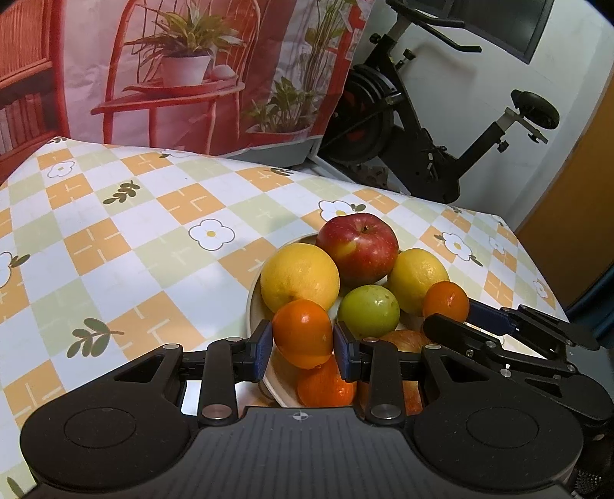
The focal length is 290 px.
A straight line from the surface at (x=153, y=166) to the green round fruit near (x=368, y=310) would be 298 millimetres long.
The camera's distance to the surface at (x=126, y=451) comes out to 41 millimetres.
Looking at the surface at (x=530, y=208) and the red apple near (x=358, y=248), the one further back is the surface at (x=530, y=208).
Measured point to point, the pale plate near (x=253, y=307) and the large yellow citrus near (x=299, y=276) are 39 millimetres apart.
